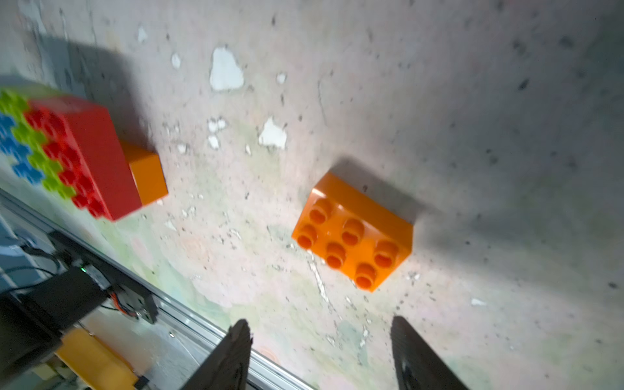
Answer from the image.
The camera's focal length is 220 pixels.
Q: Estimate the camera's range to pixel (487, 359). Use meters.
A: 0.121
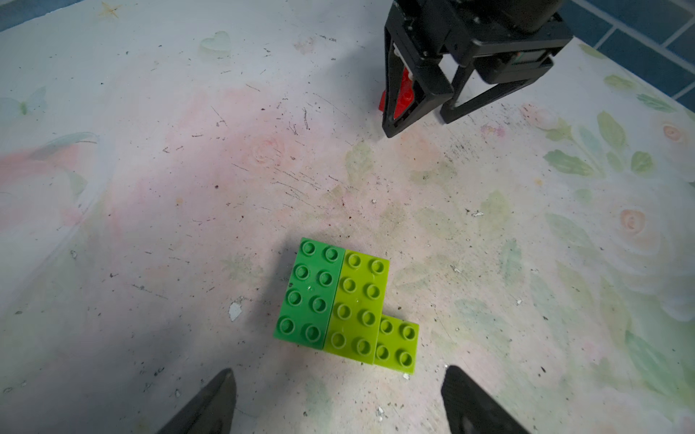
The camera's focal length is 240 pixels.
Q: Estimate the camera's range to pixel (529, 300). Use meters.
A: 0.202
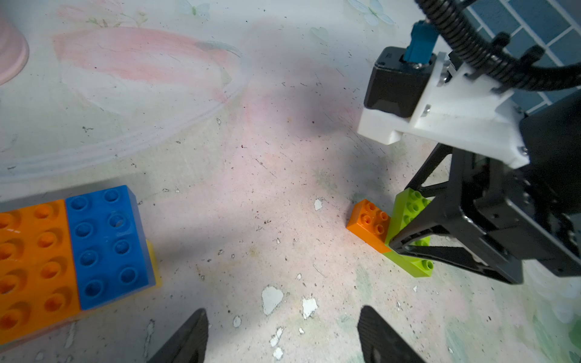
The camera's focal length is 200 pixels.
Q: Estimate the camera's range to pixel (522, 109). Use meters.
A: 0.112
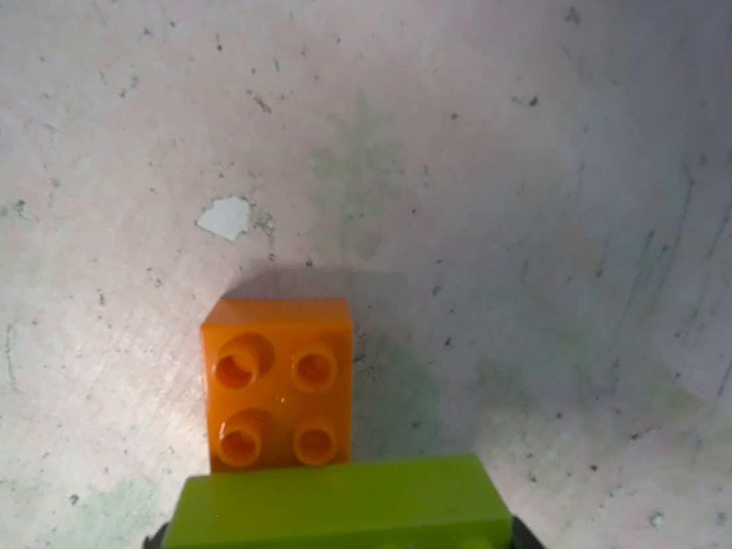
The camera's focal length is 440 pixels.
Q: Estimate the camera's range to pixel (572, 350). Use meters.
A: 0.121
